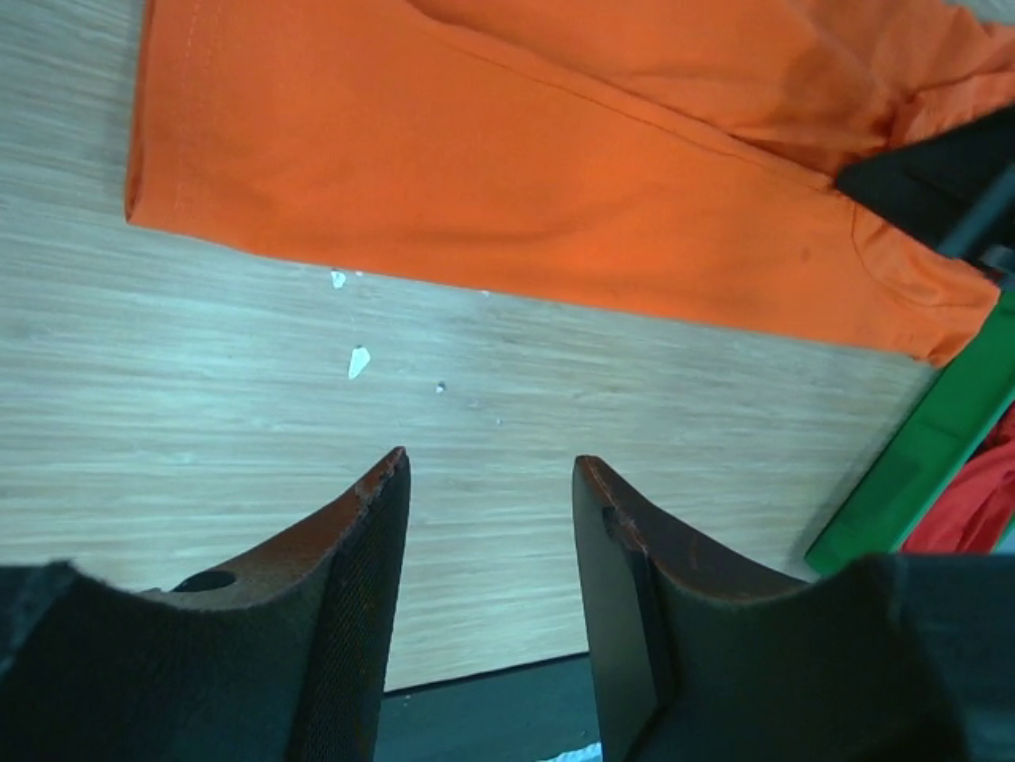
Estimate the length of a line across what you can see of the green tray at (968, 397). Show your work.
True span ≈ 6.2 cm
Opposite edges: (904, 422), (960, 467)
Span in the image = √((960 − 904)² + (467 − 422)²) = 72 px
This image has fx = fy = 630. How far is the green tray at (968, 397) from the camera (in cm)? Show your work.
Distance from the camera = focal length × true span / span in the image = 630 × 6.2 / 72 = 54.2 cm
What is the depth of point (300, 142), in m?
0.24
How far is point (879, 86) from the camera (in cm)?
36.6
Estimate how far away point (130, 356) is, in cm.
24.5
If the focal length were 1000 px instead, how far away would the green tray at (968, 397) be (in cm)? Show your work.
Distance from the camera = focal length × true span / span in the image = 1000 × 6.2 / 72 = 86.1 cm
